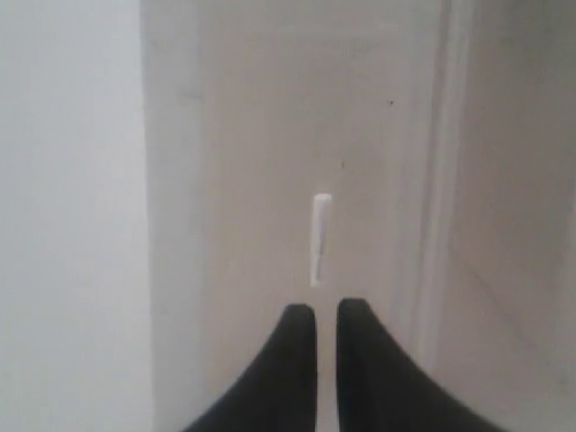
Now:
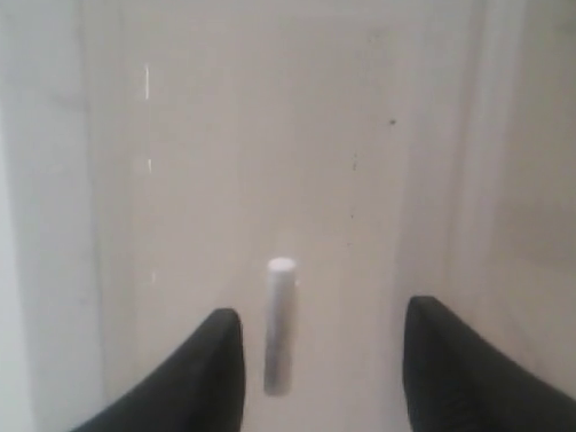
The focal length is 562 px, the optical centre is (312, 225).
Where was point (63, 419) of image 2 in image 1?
[164, 325]
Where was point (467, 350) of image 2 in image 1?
on the gripper
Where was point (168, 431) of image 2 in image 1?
on the gripper
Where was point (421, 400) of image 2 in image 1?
on the gripper
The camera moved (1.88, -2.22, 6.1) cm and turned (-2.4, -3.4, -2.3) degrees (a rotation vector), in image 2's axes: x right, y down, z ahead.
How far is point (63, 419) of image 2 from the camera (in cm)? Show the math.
Same point in image 1: (164, 325)
Lens distortion: small
Corrected for the turn = (164, 325) rotated by (2.4, 3.4, 2.3) degrees = (197, 294)
Shift in x = 197 - 63 = 134 px
Pixels from centre = 197 - 312 = -115 px
Depth = (focal length * move right - pixels from centre * move ahead) / shift = (562 * 1.88 - (-115) * 6.1) / 134 = (1056.56 - (-701.5)) / 134 = 1758.06 / 134 = 13.1 cm
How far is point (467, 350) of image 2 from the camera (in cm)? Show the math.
Same point in image 1: it moves with the camera, so can't triangulate
Estimated depth: about 9.4 cm
